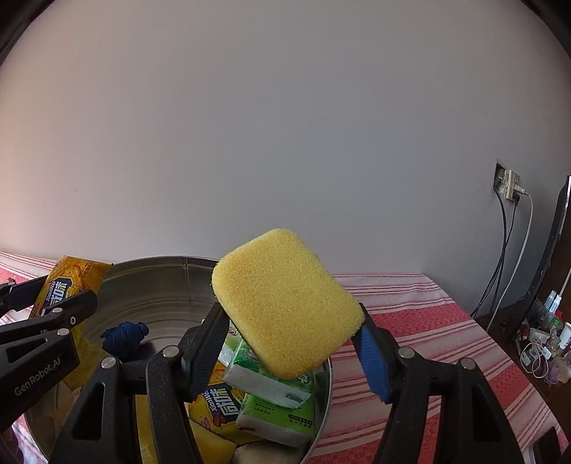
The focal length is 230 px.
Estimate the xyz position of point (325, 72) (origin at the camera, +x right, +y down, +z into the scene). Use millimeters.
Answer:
(57, -232, 269)

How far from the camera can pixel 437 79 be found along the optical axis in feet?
0.932

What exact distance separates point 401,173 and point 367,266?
0.588ft

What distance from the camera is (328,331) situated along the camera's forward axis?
8.7 cm

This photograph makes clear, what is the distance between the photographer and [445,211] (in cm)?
39.1

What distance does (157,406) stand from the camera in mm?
43

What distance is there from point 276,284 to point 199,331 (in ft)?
0.128

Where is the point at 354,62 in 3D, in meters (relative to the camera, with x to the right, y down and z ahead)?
(0.103, -0.259, 0.266)

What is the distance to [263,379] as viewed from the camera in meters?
0.109

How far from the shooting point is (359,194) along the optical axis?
1.138ft

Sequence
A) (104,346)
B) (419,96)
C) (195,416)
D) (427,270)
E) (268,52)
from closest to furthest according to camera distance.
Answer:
(195,416)
(104,346)
(268,52)
(419,96)
(427,270)

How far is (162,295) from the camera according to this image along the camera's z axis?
9.52 inches

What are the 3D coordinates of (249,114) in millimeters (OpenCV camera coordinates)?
(-48, -160, 280)

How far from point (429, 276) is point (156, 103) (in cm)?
62.3

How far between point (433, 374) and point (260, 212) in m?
0.301

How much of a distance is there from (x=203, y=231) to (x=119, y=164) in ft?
0.580

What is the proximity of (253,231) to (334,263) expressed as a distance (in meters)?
0.151

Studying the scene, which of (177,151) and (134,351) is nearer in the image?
(134,351)

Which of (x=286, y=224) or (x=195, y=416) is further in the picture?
(x=286, y=224)

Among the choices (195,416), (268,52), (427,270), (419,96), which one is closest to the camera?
(195,416)

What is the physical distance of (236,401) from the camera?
121mm

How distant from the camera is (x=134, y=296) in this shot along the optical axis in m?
0.220

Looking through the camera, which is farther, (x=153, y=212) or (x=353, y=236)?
(x=353, y=236)
